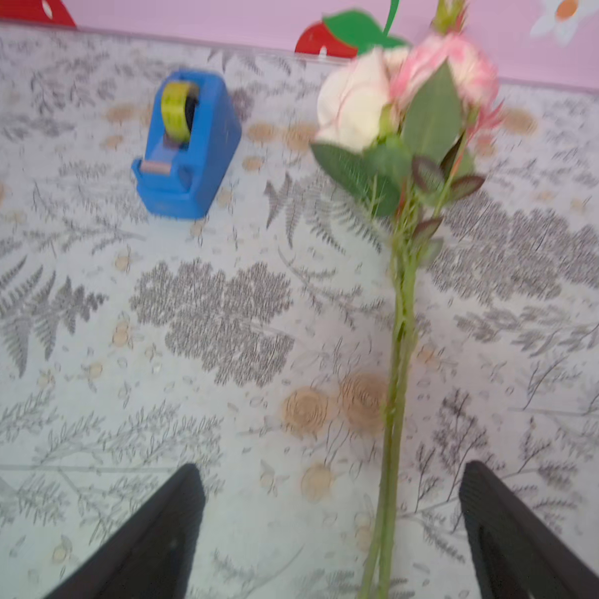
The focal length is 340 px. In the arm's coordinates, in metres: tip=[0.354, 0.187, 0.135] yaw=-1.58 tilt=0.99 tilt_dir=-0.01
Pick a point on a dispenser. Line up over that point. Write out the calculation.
Dispenser: pixel (185, 151)
Spot straight below the gripper: (332, 494)
Offset right in the picture ≈ -0.124 m
Offset up in the picture ≈ 0.228 m
Picture right, in the arm's axes = (cos(yaw), sin(yaw)) = (cos(-1.58), sin(-1.58)) = (-0.009, -1.000)
Picture up, in the arm's axes = (-sin(yaw), cos(yaw)) = (1.000, -0.009)
Move = offset right × picture right + offset up × picture up = -0.124 × (-0.009, -1.000) + 0.228 × (1.000, -0.009) = (0.229, 0.122) m
New position = tip + move = (0.354, 0.187) + (0.229, 0.122) = (0.583, 0.309) m
Distance to move = √(0.229² + 0.122²) = 0.259 m
Lined up to begin with (within 0.02 m)? 0.259 ≥ 0.02, so no
